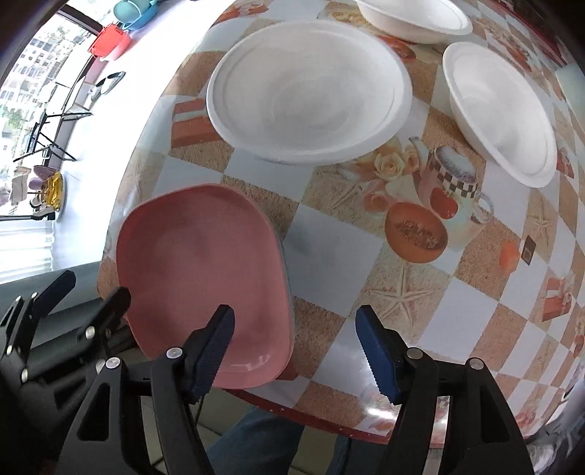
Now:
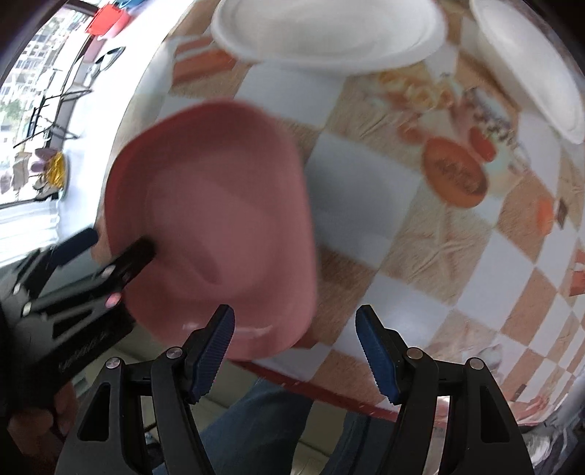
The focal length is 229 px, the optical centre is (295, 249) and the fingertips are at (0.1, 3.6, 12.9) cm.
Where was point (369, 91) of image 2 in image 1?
[340, 164]
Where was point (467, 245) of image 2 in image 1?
[425, 294]
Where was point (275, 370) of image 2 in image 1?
[263, 397]
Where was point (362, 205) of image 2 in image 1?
[331, 266]
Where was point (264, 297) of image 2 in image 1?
[251, 338]
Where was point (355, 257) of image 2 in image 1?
[327, 308]
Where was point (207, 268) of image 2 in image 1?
[204, 315]
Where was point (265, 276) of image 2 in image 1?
[251, 320]
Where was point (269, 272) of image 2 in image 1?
[255, 320]
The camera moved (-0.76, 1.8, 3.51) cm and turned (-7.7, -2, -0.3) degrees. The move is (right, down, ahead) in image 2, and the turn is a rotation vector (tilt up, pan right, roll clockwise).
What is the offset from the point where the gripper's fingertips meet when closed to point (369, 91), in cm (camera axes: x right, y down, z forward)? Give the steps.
Match in image 1: (340, 164)
Lens distortion: too large to triangulate
Depth ~ 12.0 cm
Right of the camera ~ 5.0 cm
Down from the camera ~ -10.7 cm
Offset = (right, down, depth) - fingertips = (5.0, -10.7, 12.0) - (0.1, 3.6, 12.9) = (4.9, -14.3, -0.9) cm
Is that point where the fingertips would close? no
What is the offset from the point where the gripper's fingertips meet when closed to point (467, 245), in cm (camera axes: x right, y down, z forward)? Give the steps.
Match in image 1: (425, 294)
Lens distortion: too large to triangulate
Depth ~ 12.8 cm
Right of the camera ~ 12.1 cm
Down from the camera ~ -0.3 cm
Offset = (right, down, depth) - fingertips = (12.1, -0.3, 12.8) - (0.1, 3.6, 12.9) = (12.0, -3.9, -0.1) cm
Is that point where the fingertips would close? no
